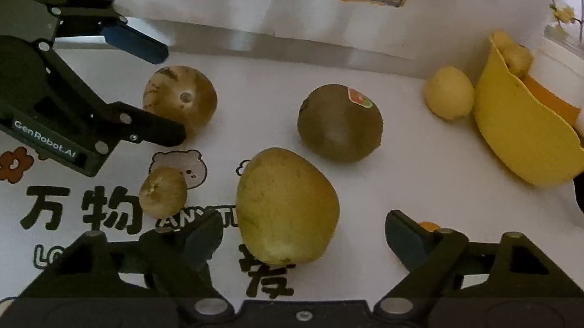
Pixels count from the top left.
### Suppose the robot spins its wrist half a turn around the camera's viewing axis. Would the lemon then appear left or right of the small brown fruit at 162,191?
left

### Sweeping upward from the bottom border of the picture, would the lemon be reached before the small brown fruit at 162,191?
no

### If the camera wanted to lean toward the small brown fruit at 162,191, which way would it lean, right or left?
left

### Rotating the picture 90 degrees counterclockwise, which would sit farther left, the lemon or the yellow-green pear?
the lemon

### Standing equally far from each, which of the small brown fruit at 162,191 or the lemon would call for the shorter focal length to fill the shot?
the lemon

### A shout from the camera bounces off each object. Which of the lemon or the yellow-green pear sends its echo back slower?
the lemon

